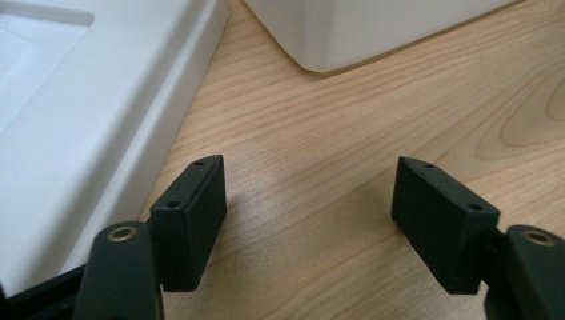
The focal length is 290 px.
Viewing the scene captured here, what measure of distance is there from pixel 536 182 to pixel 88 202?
165mm

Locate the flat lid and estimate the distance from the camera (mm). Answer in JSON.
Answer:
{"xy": [80, 120], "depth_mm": 96}

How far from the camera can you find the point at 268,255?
0.101 meters

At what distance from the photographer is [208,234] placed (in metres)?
0.079

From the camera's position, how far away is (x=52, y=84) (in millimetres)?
102

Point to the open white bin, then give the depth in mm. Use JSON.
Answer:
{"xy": [360, 26], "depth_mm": 117}

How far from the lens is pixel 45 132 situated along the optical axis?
0.093 meters

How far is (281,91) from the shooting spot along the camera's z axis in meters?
0.138

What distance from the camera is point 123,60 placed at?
0.108 meters

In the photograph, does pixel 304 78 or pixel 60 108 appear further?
pixel 304 78

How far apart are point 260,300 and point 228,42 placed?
0.415 ft

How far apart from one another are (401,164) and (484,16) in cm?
14.4

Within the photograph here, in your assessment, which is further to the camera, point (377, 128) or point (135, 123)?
point (377, 128)

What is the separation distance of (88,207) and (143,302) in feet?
0.188

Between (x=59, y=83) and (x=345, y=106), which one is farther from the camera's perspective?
(x=345, y=106)

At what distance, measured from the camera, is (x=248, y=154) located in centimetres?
12.1

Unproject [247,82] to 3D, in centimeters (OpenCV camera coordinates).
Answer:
(-1.7, -3.8, 14.1)

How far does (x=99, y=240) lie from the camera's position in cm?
6.1

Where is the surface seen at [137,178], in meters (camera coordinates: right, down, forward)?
(-0.052, 0.006, 0.103)
